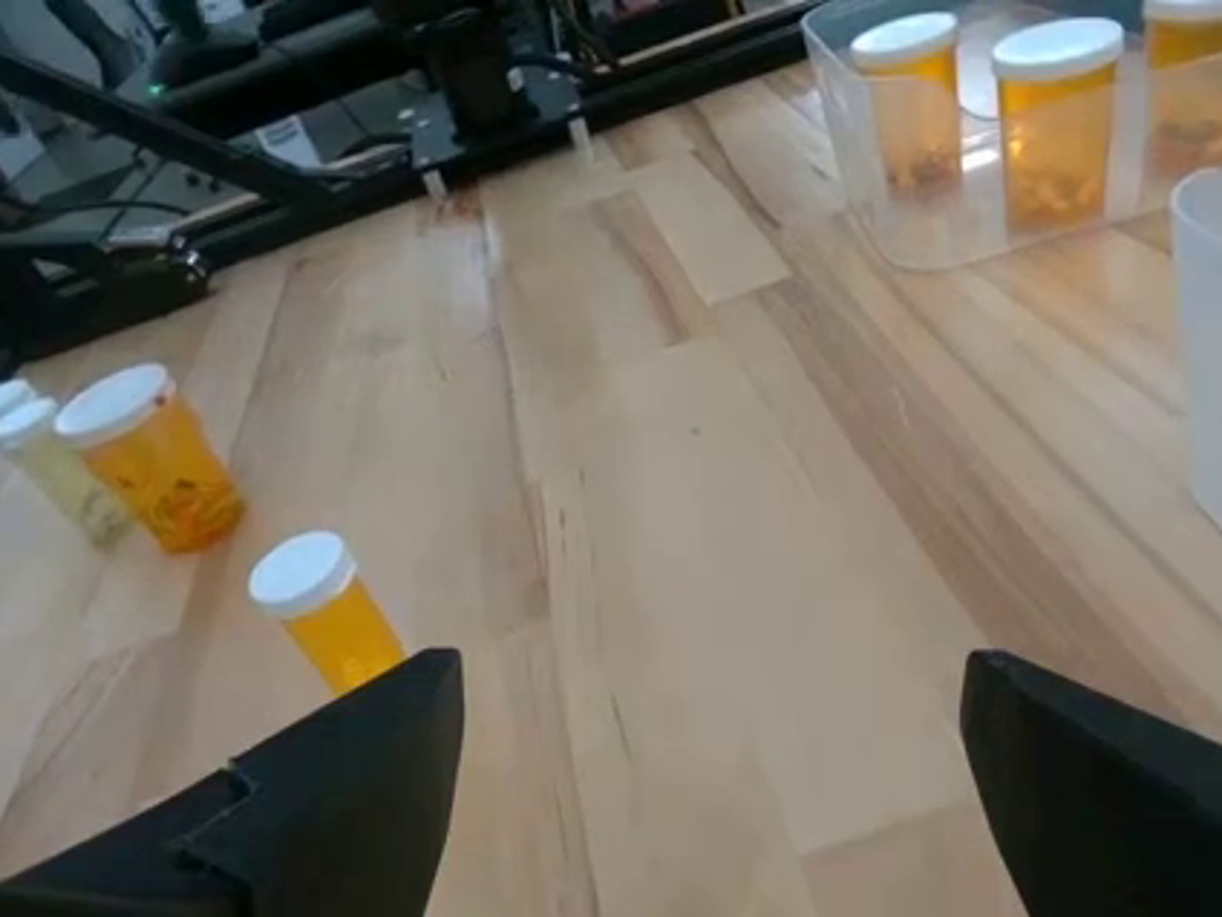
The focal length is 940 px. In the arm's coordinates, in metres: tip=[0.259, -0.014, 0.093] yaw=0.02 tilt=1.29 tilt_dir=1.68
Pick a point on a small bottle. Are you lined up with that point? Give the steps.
Small bottle: pixel (306, 589)
Spot straight below the gripper: below the picture
Error right in the picture ≈ -0.112 m
Error up in the picture ≈ 0.101 m
Picture right, in the arm's axes = (cos(yaw), sin(yaw)) = (cos(0.02), sin(0.02)) = (1.000, 0.020)
Picture up, in the arm's axes = (-sin(yaw), cos(yaw)) = (-0.020, 1.000)
Move = error right · picture right + error up · picture up = -0.112 · (1.000, 0.020) + 0.101 · (-0.020, 1.000) = (-0.114, 0.099) m
New position = tip + move = (0.259, -0.014) + (-0.114, 0.099) = (0.145, 0.085) m
Distance to move = √((-0.114)² + 0.099²) = 0.151 m
Lined up (within 0.02 m)? 0.151 ≥ 0.02, so no
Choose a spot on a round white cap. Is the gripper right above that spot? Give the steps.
Round white cap: pixel (1062, 47)
Spot straight below the gripper: below the picture
Error right in the picture ≈ 0.138 m
Error up in the picture ≈ 0.295 m
Picture right, in the arm's axes = (cos(yaw), sin(yaw)) = (cos(0.02), sin(0.02)) = (1.000, 0.020)
Picture up, in the arm's axes = (-sin(yaw), cos(yaw)) = (-0.020, 1.000)
Move = error right · picture right + error up · picture up = 0.138 · (1.000, 0.020) + 0.295 · (-0.020, 1.000) = (0.132, 0.298) m
New position = tip + move = (0.259, -0.014) + (0.132, 0.298) = (0.391, 0.284) m
Distance to move = √(0.132² + 0.298²) = 0.326 m
Lined up (within 0.02 m)? 0.326 ≥ 0.02, so no
